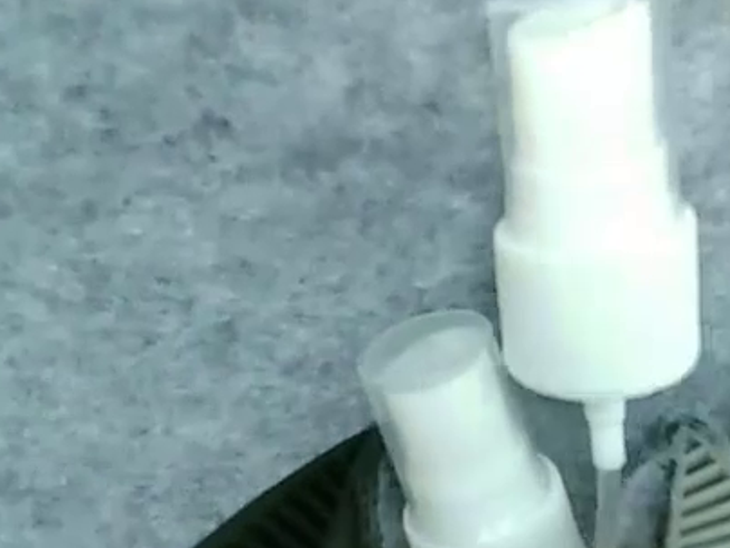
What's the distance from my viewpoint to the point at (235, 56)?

Approximately 9.4 centimeters.

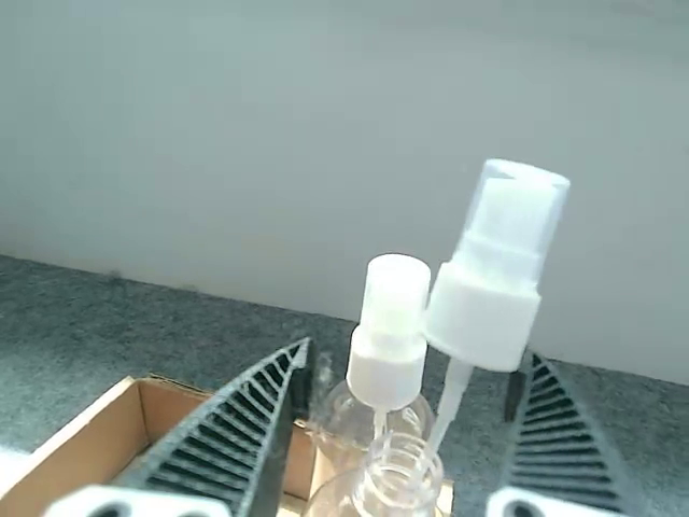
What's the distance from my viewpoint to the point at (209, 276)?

Approximately 36.8 centimeters.

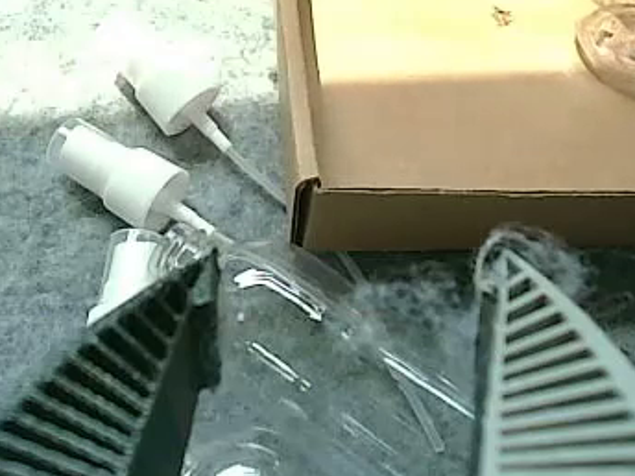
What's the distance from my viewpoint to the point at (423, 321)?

Approximately 25.0 centimeters.

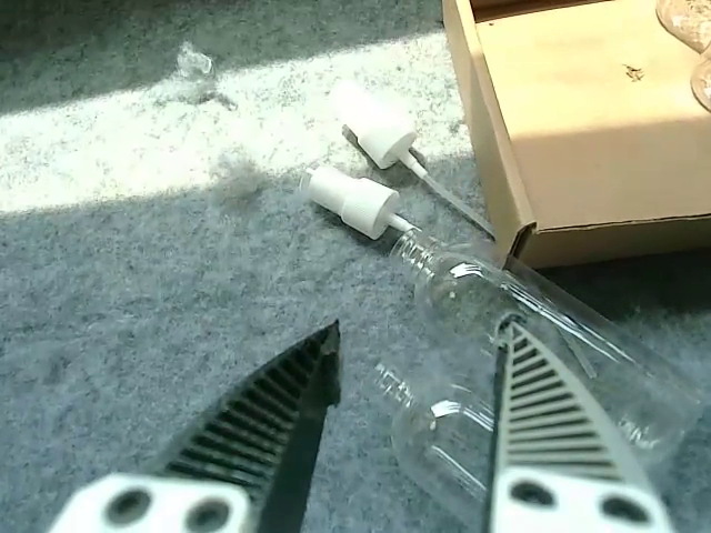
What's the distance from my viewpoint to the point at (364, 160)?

Approximately 24.1 centimeters.

